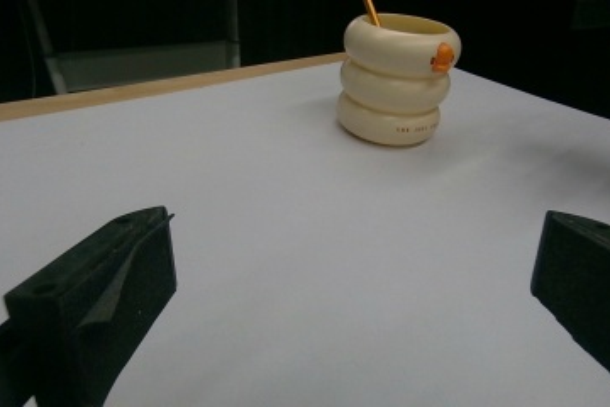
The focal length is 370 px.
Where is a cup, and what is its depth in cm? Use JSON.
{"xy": [404, 53], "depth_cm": 29.0}
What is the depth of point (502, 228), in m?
0.266
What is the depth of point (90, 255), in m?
0.064
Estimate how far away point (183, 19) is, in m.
1.617
